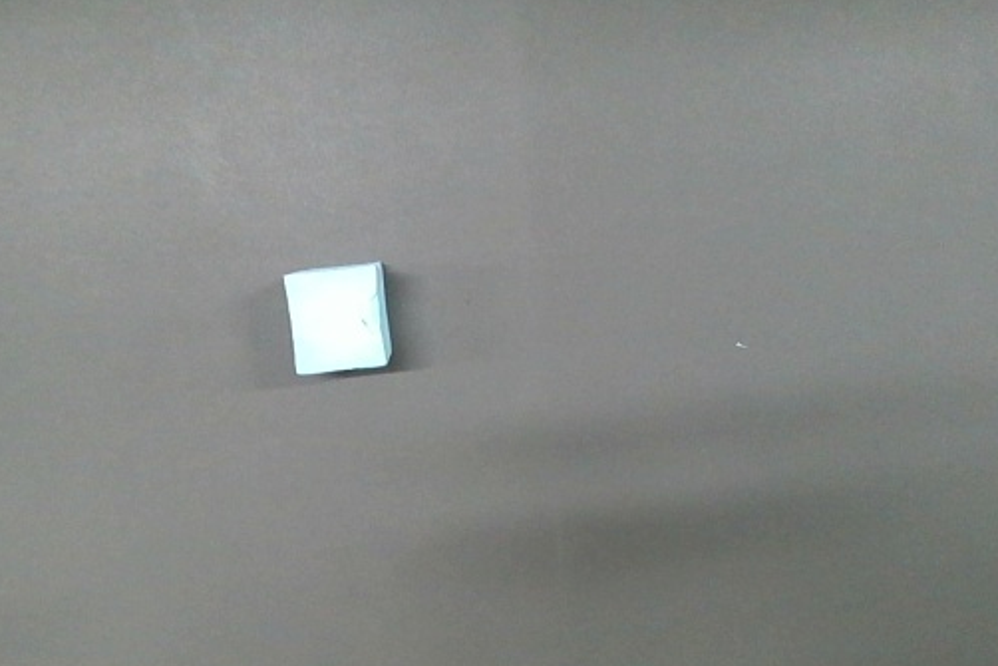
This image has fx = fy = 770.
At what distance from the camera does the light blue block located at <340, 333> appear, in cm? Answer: approx. 48.2 centimetres
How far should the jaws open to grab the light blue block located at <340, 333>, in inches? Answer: approx. 2.3 inches
